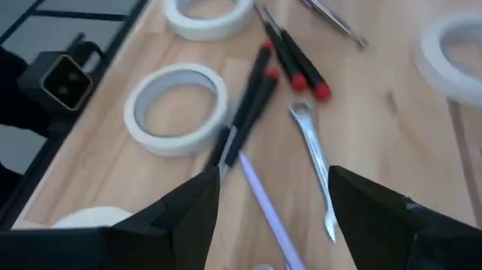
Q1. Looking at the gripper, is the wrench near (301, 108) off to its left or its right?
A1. Right

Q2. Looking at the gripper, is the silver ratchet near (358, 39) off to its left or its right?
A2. Right

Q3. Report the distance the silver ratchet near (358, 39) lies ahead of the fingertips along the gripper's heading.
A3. 0.211 meters

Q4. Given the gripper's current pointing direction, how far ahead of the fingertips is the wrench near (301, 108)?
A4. 0.144 meters

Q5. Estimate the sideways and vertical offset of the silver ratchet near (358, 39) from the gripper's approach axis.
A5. 0.111 meters to the right, then 0.052 meters up

